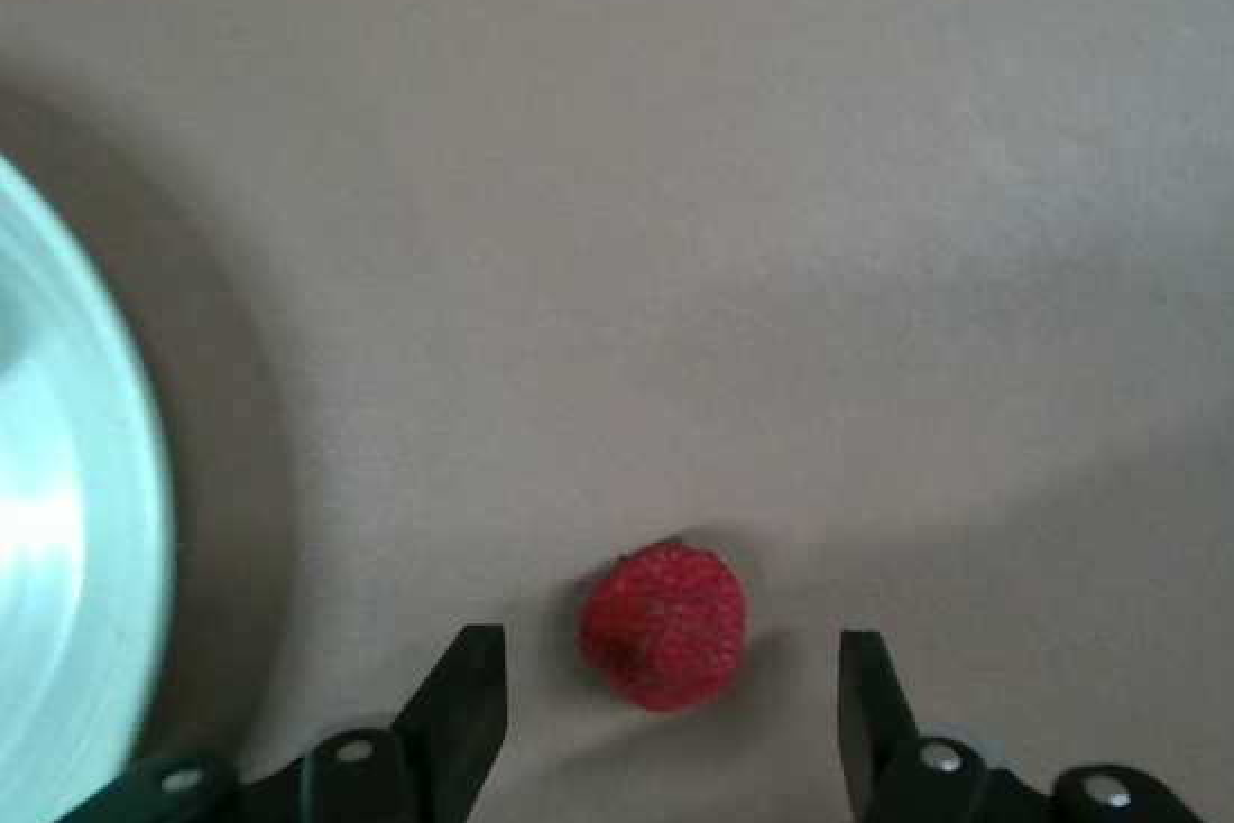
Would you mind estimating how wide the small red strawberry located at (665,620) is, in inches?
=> I'd say 1.2 in.
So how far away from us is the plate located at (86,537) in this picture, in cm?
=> Its depth is about 16.5 cm.
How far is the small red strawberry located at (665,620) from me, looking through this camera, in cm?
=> The small red strawberry located at (665,620) sits about 16.3 cm away.
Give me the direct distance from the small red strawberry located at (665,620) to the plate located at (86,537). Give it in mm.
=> I'd say 112 mm.
